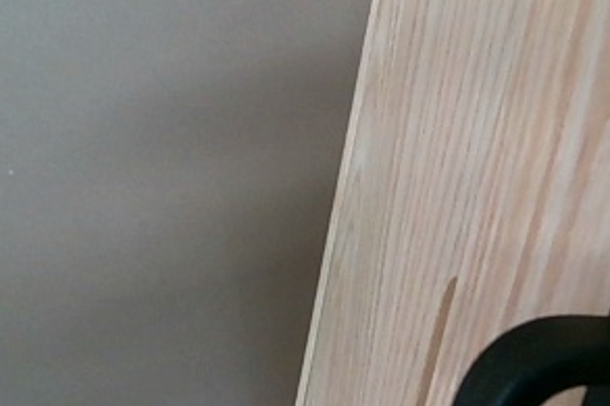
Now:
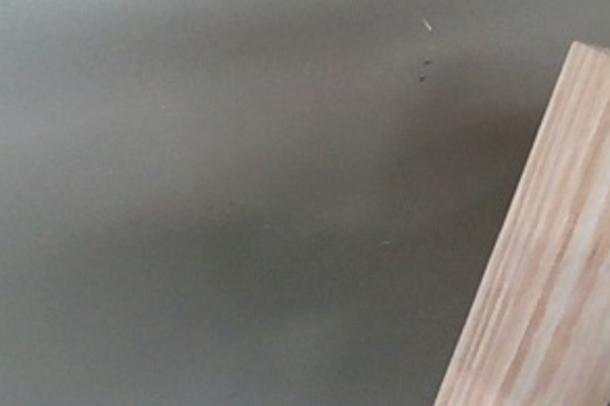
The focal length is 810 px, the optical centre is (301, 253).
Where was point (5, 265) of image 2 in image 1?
out of view
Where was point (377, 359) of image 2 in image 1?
[42, 312]
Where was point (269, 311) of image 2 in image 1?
out of view
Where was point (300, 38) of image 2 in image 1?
out of view
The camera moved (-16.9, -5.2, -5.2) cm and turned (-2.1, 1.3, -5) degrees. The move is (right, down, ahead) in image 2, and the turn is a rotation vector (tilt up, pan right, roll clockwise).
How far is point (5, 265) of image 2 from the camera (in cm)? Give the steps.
Same point in image 1: out of view, so can't triangulate
Estimated depth ≈ 36.4 cm
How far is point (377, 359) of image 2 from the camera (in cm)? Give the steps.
Same point in image 1: (42, 312)
Lens distortion: small
Without the rotation = (42, 312) rotated by (2.1, -1.3, 5) degrees = (19, 259)
Disparity in x = 19 - 377 = -358 px
Pixels from centre = 19 - 301 = -282 px
Depth = (focal length · move right - pixels from centre · move ahead) / disparity = (810 · (-16.9) - (-282) · (-5.2)) / (-358) = (-13689 - 1466.4) / (-358) = -15155.4 / (-358) = 42.3 cm
